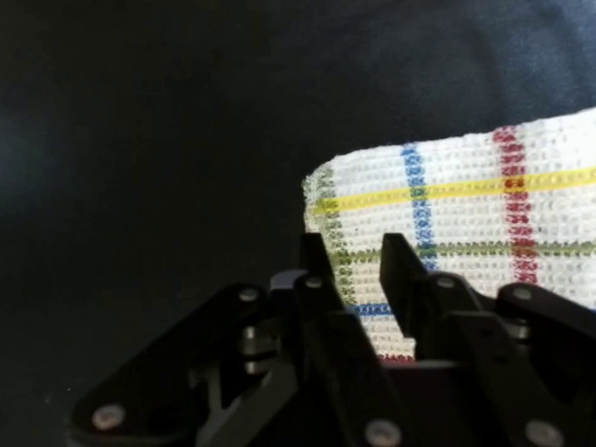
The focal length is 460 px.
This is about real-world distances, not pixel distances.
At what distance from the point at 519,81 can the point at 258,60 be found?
0.128 m

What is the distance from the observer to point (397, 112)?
0.751ft

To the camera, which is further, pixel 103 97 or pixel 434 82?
pixel 103 97

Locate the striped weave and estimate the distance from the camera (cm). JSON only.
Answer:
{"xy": [469, 218], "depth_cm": 22.5}

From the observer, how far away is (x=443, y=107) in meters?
0.222

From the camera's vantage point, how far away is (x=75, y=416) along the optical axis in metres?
0.079

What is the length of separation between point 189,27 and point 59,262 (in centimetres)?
19.1

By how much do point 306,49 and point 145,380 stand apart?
19.5cm

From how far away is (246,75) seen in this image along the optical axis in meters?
0.250

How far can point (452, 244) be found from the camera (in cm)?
23.0

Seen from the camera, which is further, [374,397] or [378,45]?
[378,45]

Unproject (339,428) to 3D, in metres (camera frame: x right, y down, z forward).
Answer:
(0.007, 0.033, 0.073)

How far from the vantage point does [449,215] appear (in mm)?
229

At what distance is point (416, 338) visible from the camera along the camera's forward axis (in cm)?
14.5

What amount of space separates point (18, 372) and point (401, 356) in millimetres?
308

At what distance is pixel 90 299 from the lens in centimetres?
31.7

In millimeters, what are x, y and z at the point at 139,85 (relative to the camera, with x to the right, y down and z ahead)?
(-97, -84, 272)

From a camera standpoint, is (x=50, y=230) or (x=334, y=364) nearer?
(x=334, y=364)
